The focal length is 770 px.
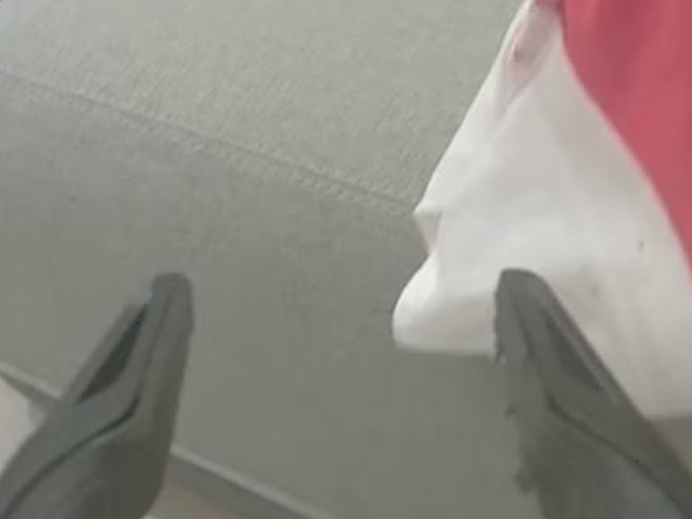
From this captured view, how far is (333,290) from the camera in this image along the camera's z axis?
15.65 inches

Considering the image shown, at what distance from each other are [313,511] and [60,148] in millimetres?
272

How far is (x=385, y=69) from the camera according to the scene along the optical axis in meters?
0.414

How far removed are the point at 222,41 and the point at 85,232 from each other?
0.451ft

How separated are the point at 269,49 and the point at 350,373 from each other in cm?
18.7

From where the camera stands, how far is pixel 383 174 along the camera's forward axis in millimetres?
379

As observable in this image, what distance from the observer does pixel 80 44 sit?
1.492 feet

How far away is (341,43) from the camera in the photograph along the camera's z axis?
1.428 ft

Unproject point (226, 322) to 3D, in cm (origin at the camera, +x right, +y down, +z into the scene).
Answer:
(-6.8, 3.5, 43.7)

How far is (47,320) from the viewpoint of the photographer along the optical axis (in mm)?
509

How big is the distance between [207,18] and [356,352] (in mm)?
223

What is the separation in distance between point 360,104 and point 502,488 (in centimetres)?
21.8

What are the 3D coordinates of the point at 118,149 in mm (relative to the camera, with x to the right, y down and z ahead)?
(-127, -61, 426)

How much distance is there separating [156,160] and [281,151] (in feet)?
0.245

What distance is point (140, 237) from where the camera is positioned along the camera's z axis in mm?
436

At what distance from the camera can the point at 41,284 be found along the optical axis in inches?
19.38

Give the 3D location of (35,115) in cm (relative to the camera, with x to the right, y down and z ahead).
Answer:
(-18.2, -8.5, 44.6)

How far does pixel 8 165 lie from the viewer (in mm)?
461
